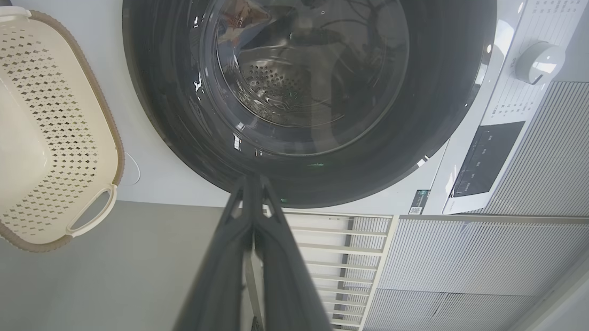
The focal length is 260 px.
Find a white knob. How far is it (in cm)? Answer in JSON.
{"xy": [537, 61], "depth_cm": 29.2}
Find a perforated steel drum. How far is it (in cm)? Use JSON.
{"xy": [271, 88], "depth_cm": 39.7}
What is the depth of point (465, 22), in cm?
26.1
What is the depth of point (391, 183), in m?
0.395
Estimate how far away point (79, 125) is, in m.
0.418
